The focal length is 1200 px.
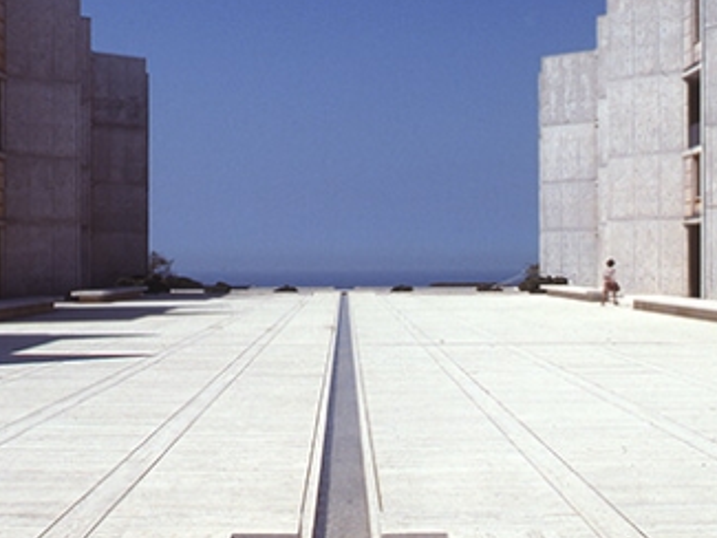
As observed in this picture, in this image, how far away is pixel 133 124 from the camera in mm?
51506

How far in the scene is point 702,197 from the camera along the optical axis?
35069 millimetres

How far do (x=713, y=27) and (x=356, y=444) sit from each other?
27806 millimetres

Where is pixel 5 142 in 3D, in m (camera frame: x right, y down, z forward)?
(-11.74, -4.23, 39.66)

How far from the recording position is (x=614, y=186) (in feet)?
140

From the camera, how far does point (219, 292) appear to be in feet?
163

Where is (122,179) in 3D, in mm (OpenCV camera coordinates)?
(-10171, -3866, 51419)

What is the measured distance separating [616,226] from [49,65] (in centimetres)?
2060

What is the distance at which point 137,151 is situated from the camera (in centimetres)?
5176

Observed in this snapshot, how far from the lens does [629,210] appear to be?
42167 millimetres

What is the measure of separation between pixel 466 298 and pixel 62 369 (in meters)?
27.4

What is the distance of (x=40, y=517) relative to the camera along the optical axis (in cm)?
693

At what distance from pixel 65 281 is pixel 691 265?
2158 cm

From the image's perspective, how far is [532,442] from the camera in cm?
963

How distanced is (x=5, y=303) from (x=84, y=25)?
2065cm

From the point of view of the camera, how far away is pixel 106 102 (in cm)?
5098

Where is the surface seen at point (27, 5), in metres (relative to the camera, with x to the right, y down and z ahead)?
(-11.17, -8.91, 40.11)
